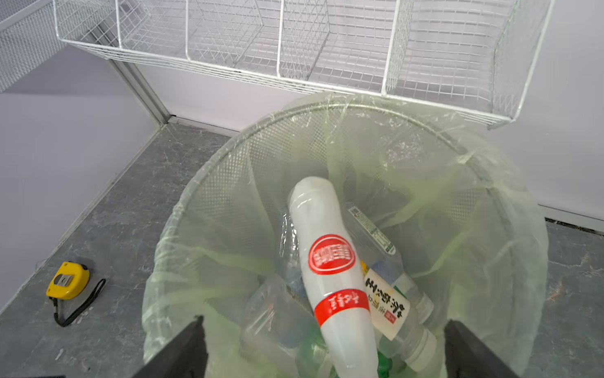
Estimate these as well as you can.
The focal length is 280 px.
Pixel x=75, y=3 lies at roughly 0.444 m from the camera.
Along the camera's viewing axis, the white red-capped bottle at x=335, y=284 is 0.211 m out.
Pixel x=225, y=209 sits 0.271 m from the camera.
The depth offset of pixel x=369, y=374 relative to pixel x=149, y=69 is -0.469 m.
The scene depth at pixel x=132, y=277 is 0.539 m.
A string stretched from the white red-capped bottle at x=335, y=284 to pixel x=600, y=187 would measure 0.508 m.
